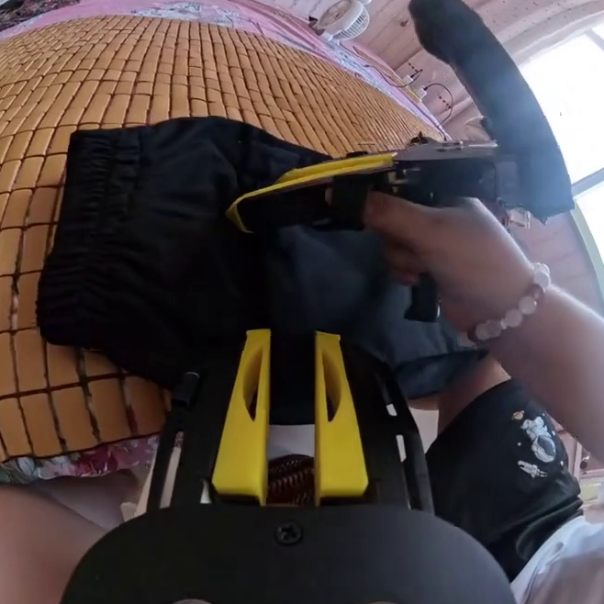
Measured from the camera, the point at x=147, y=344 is 145 mm away.
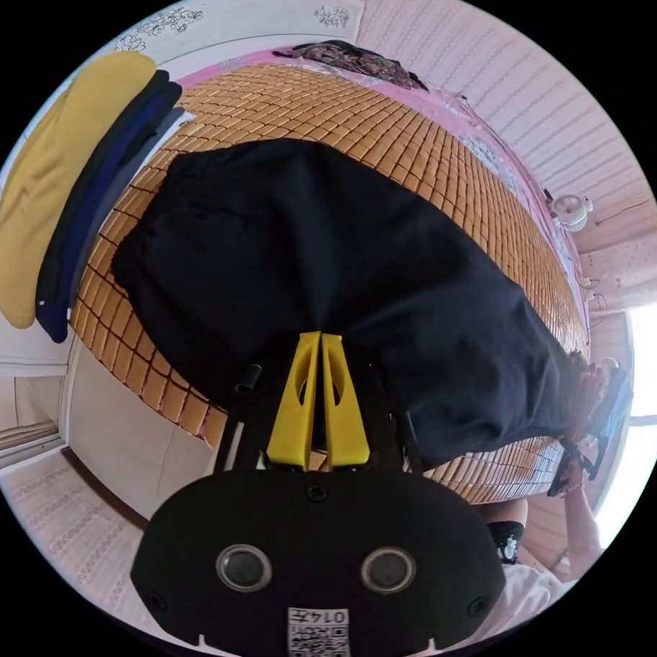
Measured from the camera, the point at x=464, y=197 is 301 mm away.
